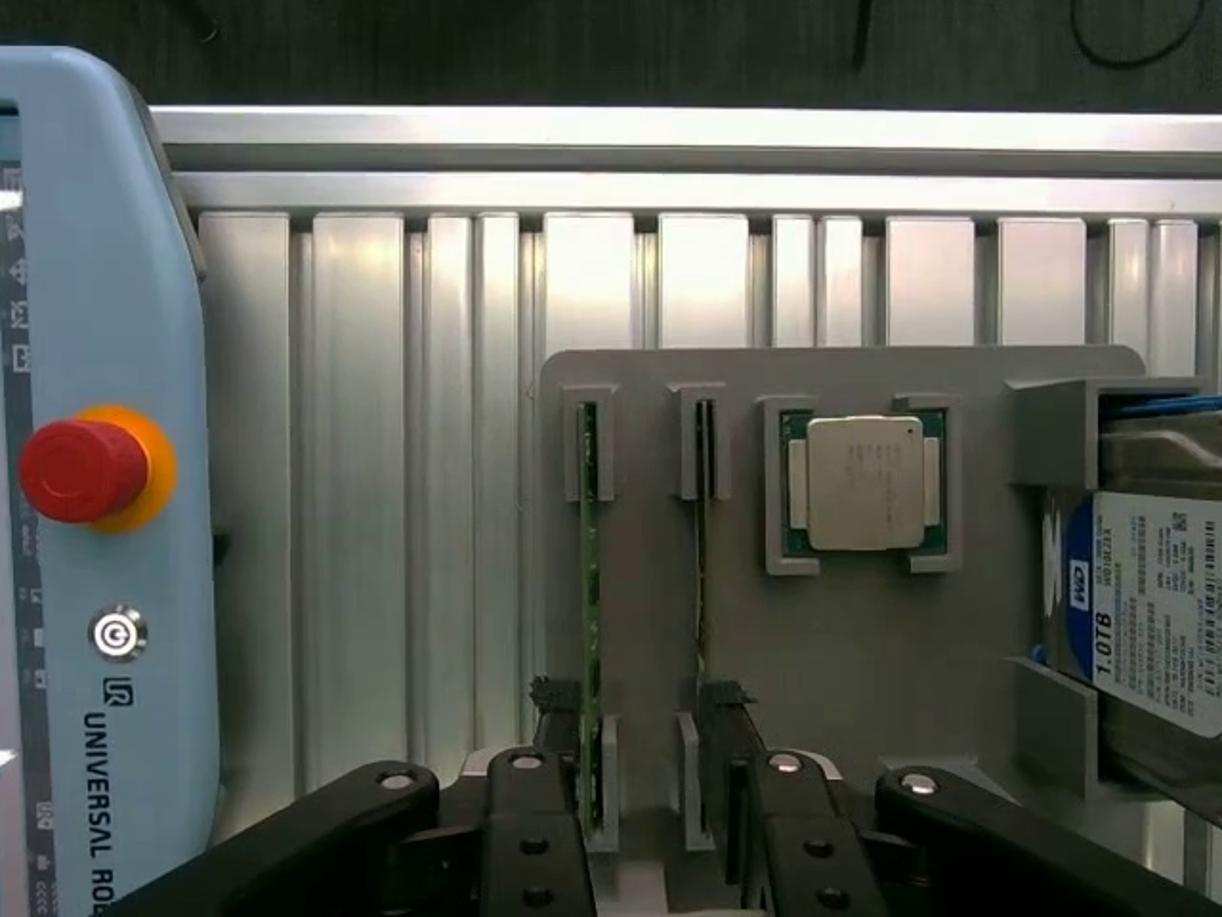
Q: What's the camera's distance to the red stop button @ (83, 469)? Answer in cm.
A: 20.2 centimetres
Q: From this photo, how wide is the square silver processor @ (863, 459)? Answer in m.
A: 0.038 metres
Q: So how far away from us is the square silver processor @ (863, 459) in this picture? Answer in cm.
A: 24.1 centimetres
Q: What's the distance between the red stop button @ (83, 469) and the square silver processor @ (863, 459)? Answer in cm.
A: 22.8 centimetres
